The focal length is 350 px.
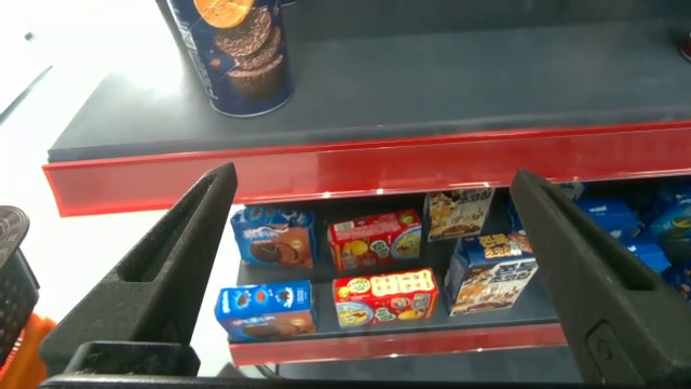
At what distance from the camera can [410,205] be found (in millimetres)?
591

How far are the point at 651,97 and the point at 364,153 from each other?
0.22 metres

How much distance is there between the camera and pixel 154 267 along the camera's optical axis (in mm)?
84

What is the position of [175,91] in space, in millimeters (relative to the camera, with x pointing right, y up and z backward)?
(-132, 84, -274)

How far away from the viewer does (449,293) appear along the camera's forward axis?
0.53 metres

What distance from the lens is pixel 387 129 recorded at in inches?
9.38

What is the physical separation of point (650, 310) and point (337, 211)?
1.723 ft

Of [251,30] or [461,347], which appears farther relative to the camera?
[461,347]

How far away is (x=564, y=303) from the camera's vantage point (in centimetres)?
9.5

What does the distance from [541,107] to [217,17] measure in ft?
0.73

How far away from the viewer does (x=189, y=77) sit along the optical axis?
290 millimetres

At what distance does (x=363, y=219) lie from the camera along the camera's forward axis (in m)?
0.57

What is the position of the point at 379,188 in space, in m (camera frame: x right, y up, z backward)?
(0.025, 0.007, -0.250)

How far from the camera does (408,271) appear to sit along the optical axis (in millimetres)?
514

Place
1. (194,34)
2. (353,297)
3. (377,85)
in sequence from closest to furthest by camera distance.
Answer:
(194,34) → (377,85) → (353,297)

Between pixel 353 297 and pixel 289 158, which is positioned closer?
pixel 289 158

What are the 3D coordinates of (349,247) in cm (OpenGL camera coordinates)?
(0.7, -7.9, -57.2)

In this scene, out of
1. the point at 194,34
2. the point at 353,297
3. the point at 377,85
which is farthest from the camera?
the point at 353,297

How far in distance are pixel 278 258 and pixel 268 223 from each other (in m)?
0.08

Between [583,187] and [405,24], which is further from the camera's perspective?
[583,187]

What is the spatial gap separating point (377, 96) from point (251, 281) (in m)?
0.43

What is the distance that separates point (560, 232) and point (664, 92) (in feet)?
0.84

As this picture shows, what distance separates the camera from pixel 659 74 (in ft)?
0.90
